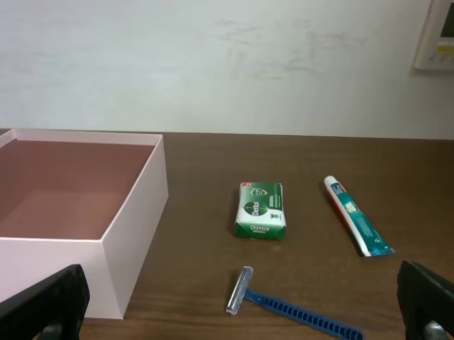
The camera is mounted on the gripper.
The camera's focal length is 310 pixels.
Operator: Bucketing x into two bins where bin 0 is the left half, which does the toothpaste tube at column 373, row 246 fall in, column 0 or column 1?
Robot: Column 1.
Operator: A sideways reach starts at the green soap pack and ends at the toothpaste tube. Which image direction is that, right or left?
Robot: Right.
